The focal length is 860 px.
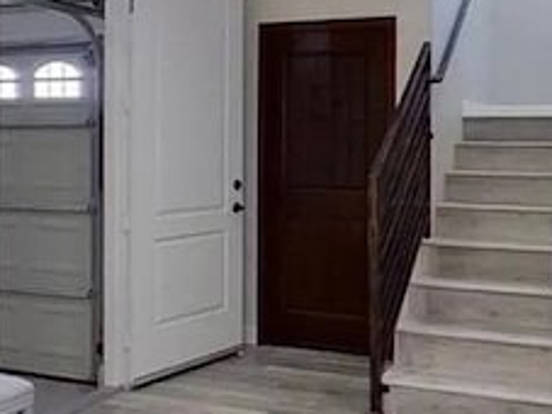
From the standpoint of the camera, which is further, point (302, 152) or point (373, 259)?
point (302, 152)

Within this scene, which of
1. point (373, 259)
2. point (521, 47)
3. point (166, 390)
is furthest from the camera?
point (521, 47)

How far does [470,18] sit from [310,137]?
1.43m

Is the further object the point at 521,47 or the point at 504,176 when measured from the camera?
the point at 521,47

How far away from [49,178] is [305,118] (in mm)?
1541

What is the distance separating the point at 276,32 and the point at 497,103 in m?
1.85

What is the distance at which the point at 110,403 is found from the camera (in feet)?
14.6

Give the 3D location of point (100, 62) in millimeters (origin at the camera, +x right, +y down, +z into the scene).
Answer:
(-975, -824, 4874)

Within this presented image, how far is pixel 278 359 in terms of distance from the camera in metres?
5.22

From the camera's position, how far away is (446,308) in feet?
14.1

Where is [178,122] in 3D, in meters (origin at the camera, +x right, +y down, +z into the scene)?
(-0.53, -0.48, 4.81)

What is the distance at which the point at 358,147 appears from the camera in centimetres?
520

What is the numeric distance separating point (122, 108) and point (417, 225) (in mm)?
1680

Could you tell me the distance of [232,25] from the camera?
5.13 metres

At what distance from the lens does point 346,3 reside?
16.8 feet

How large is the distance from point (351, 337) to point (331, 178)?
96 cm

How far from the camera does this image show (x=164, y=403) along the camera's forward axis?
14.5 feet

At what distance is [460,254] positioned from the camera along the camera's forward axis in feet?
14.7

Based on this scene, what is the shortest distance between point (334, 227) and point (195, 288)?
923 millimetres

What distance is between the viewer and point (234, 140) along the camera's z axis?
5.28 metres

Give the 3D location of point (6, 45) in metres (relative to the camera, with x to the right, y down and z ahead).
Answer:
(-1.64, -1.00, 5.35)

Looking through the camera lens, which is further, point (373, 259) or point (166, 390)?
point (166, 390)

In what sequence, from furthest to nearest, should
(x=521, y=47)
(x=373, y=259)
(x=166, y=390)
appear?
(x=521, y=47)
(x=166, y=390)
(x=373, y=259)
